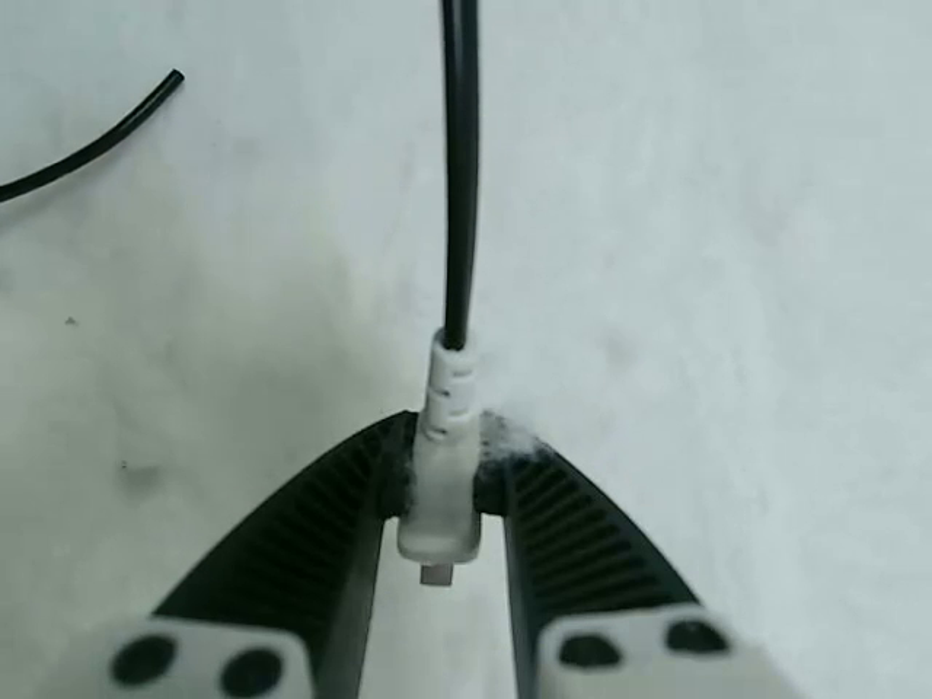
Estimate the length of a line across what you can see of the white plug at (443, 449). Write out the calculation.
Physical size ≈ 1.2 cm
Endpoints: (412, 449), (479, 449)
Size in pixels = 479 - 412 = 67 px
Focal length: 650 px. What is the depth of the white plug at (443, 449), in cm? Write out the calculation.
Depth = focal length * physical size / size in pixels = 650 * 1.2 / 67 = 11.6 cm
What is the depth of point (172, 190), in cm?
17.3
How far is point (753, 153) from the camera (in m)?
0.17
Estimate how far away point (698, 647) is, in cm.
7.5
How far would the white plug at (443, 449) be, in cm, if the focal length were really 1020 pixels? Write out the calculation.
Depth = focal length * physical size / size in pixels = 1020 * 1.2 / 67 = 18.3 cm
